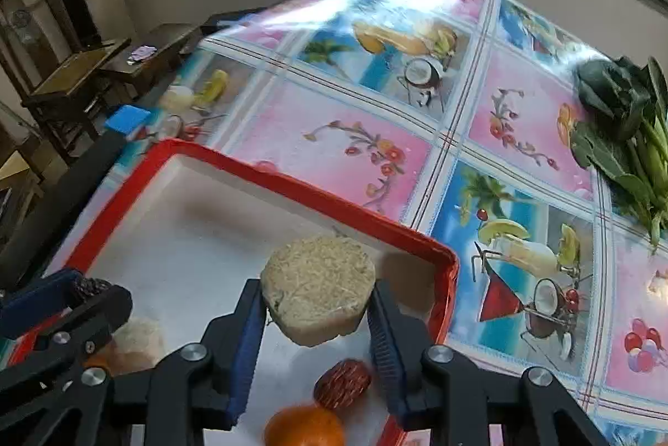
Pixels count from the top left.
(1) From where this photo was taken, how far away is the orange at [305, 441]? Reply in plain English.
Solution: The orange at [305, 441] sits about 111mm away.
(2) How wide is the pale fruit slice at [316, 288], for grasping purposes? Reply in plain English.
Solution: Something like 36mm.
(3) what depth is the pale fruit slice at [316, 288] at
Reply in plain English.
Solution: It's about 101mm away.
